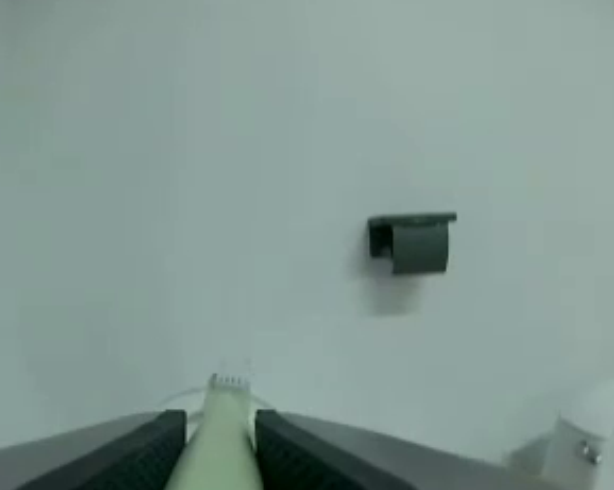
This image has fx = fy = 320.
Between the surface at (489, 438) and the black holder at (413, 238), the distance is 64.0 cm.
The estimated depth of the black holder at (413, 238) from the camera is 66.2 cm.
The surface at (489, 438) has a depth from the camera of 80.3 cm.
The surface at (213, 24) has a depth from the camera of 70.1 cm.
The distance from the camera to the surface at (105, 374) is 69.9 cm.
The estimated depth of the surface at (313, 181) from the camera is 73.9 cm.
